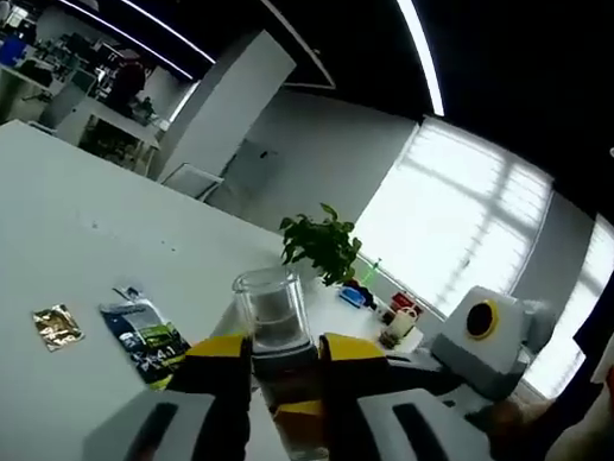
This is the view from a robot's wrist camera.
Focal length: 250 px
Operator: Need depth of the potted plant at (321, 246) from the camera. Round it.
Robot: 101cm.
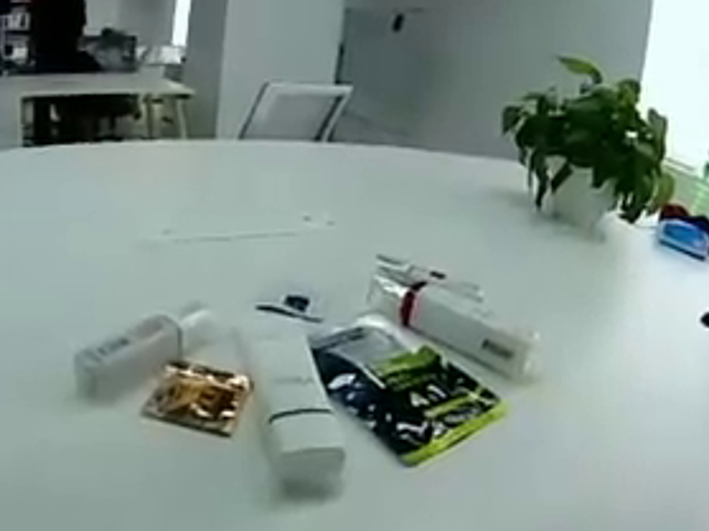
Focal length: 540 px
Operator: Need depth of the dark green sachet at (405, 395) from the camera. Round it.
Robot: 39cm.
